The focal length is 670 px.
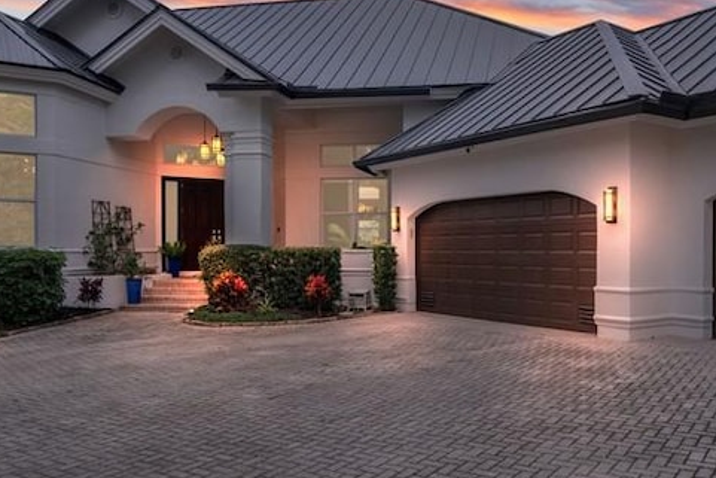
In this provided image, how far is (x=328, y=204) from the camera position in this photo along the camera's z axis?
19.1 meters

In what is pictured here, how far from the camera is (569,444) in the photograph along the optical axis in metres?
5.63

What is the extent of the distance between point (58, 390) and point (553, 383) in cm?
609

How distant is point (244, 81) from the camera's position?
669 inches

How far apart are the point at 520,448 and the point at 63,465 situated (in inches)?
149

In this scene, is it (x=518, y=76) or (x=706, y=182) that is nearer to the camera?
(x=706, y=182)

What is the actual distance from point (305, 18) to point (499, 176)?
12.0m

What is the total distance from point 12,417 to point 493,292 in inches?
369

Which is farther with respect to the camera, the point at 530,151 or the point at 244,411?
the point at 530,151

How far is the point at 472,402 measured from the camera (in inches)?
285

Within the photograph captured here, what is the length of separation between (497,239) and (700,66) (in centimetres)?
497

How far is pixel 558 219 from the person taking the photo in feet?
41.3

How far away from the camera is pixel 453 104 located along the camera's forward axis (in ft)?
56.5

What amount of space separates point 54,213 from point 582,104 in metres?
12.3

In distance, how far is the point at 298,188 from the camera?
19277 mm

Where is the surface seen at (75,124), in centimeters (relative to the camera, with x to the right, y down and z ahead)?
(-692, -282, 1740)

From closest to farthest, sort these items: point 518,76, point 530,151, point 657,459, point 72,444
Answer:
1. point 657,459
2. point 72,444
3. point 530,151
4. point 518,76

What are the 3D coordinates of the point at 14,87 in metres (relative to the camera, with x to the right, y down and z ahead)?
(-7.91, -3.51, 16.47)

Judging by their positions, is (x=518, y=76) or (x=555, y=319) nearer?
(x=555, y=319)

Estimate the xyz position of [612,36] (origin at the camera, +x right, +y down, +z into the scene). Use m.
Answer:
(5.34, -4.20, 13.73)

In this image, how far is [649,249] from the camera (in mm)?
11299

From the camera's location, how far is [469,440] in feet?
19.3

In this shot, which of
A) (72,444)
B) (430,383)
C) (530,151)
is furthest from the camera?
(530,151)
